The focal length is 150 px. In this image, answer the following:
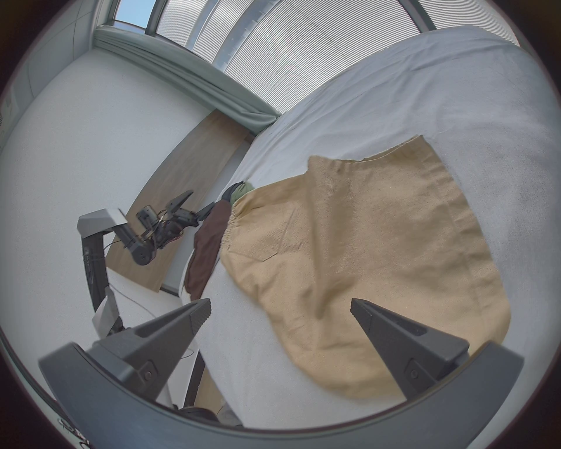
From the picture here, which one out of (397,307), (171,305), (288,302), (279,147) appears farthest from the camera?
(171,305)

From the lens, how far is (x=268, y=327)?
0.628 ft

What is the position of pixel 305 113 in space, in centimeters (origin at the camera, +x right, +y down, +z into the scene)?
(11.7, -50.7, 59.3)

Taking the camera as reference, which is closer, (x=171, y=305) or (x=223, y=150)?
(x=171, y=305)

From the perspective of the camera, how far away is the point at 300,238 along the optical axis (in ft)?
0.767

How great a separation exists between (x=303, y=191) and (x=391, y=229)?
164mm

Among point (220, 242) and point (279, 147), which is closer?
point (220, 242)

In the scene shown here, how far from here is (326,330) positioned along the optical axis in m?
0.135

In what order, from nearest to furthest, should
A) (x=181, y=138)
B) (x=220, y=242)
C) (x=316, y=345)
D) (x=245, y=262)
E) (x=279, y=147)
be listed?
(x=316, y=345)
(x=245, y=262)
(x=220, y=242)
(x=279, y=147)
(x=181, y=138)

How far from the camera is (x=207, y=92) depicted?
0.923m

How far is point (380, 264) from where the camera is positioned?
5.09 inches

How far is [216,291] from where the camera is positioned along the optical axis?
1.219 feet

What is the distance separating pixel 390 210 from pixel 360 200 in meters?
0.044

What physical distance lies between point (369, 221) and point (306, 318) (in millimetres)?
128

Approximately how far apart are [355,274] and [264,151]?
2.361 feet

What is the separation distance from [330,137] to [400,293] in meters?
0.342

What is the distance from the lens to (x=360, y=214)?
6.81 inches

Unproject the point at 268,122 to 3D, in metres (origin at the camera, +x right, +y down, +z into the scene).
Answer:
(-0.087, -0.840, 1.106)

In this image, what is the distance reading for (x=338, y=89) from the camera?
47.6 cm

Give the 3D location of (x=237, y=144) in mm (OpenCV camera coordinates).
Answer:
(-370, -703, 1202)

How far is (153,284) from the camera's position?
71.4 centimetres

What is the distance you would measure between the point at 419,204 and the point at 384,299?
101 millimetres

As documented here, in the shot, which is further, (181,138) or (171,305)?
(181,138)
